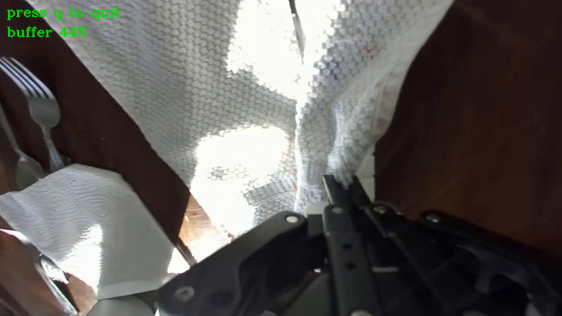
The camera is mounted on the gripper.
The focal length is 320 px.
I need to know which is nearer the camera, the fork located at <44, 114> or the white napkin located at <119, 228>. the fork
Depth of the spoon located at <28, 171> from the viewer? 11.8 inches
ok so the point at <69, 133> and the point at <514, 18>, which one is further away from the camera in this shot the point at <69, 133>
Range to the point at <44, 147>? 11.2 inches
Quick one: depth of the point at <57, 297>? 16.2 inches
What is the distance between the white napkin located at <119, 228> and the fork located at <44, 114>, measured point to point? 4.9 inches
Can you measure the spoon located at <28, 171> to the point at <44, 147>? 1.4 inches
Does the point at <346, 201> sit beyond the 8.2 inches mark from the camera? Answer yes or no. no
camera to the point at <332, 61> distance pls 5.7 inches
